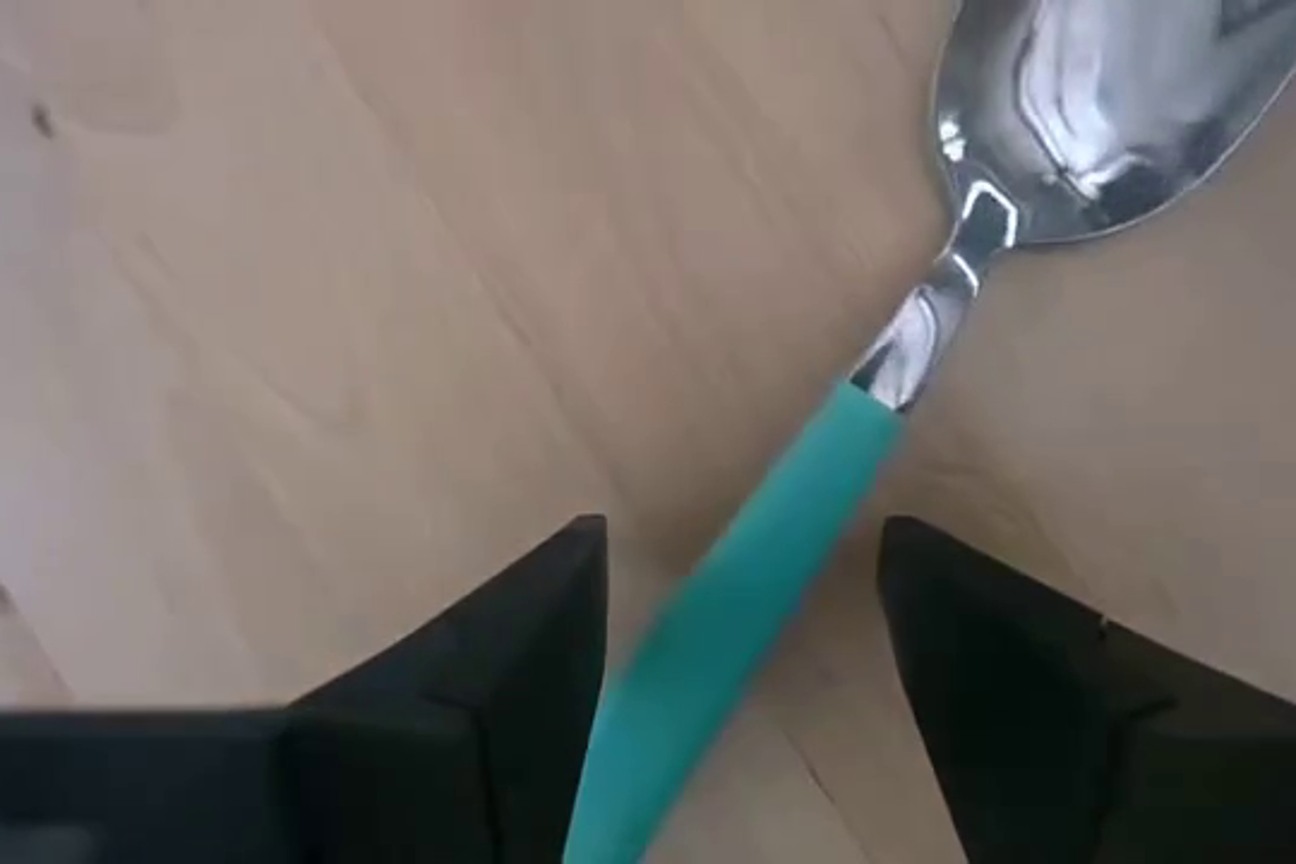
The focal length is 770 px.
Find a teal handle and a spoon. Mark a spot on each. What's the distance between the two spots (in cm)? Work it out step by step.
Teal handle: at (666, 709), depth: about 10.0 cm
Spoon: at (1102, 94), depth: about 9.2 cm
Difference across the image: about 9.3 cm
Depth difference = 10.0 - 9.2 = 0.8 cm
Straight-line distance = sqrt(difference across the image^2 + depth difference^2) = sqrt(9.3^2 + 0.8^2) = 9.3 cm
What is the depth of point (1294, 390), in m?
0.097
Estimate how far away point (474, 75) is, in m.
0.107
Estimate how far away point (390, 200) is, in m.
0.109
